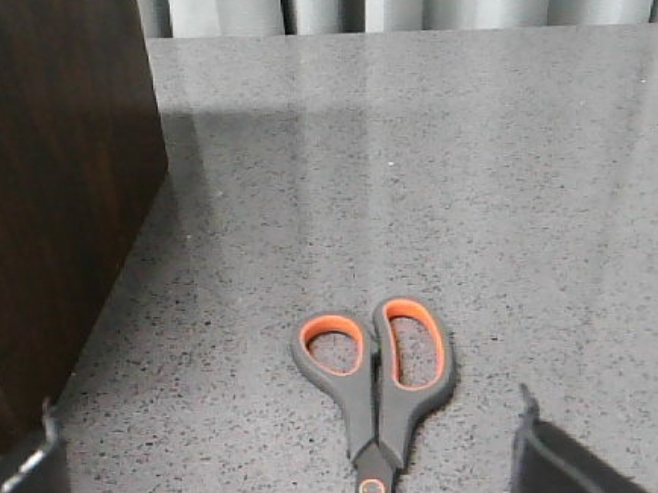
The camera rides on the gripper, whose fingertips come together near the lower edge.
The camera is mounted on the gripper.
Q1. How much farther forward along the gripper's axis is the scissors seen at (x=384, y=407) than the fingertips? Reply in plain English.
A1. To be level with the scissors seen at (x=384, y=407), the gripper must still advance 7.3 in.

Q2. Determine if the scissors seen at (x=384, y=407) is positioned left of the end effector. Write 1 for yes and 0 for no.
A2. 0

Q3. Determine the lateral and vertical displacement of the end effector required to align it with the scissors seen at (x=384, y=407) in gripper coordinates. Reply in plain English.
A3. Aligning the claw with the scissors seen at (x=384, y=407) in gripper coordinates takes 1.7 in to the right and 3.8 in down.

